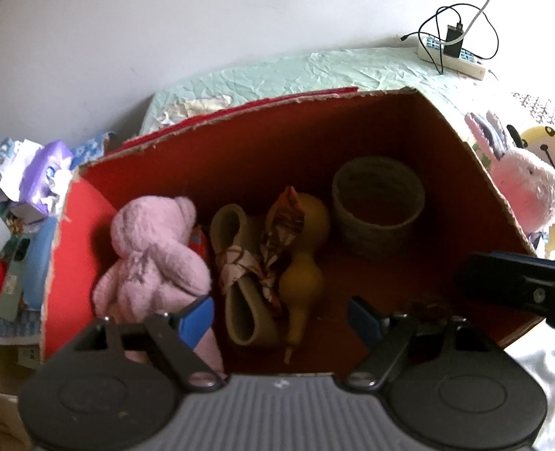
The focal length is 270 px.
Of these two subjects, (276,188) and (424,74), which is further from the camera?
(424,74)

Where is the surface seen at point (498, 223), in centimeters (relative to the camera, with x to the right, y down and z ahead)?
(13.3, -0.3, 12.4)

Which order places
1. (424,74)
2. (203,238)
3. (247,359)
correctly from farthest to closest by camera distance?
(424,74) → (203,238) → (247,359)

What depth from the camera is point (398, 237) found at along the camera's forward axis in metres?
0.207

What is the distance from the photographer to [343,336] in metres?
0.202

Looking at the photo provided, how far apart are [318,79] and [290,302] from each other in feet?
1.262

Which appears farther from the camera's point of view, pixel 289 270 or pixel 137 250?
pixel 289 270

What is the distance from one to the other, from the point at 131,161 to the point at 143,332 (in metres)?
0.157

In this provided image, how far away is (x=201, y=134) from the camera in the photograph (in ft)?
0.611

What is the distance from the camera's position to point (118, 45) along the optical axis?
379mm

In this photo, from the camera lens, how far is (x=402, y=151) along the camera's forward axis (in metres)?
0.230

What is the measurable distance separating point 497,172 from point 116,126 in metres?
0.697

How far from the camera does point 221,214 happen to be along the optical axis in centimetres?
24.9

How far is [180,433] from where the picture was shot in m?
0.040

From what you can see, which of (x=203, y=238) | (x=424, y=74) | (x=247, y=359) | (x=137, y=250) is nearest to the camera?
(x=137, y=250)

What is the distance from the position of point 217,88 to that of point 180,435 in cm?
51.0

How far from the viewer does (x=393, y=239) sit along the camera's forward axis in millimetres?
208

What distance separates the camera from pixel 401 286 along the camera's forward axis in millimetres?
215

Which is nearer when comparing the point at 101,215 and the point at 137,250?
the point at 137,250

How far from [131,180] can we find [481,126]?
30.3 cm

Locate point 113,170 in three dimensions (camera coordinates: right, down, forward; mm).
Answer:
(-135, -46, 191)

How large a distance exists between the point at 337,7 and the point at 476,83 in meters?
0.326

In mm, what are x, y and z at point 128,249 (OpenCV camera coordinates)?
(-108, 16, 175)
